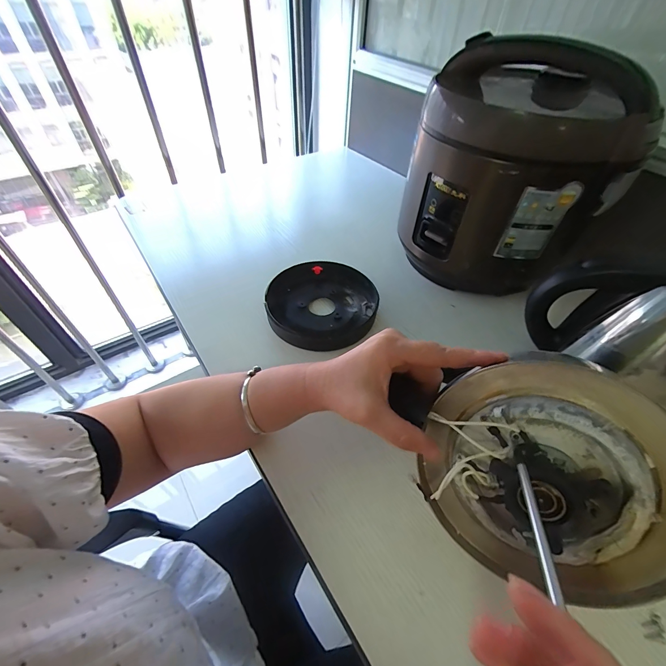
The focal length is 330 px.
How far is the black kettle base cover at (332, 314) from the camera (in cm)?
46.1
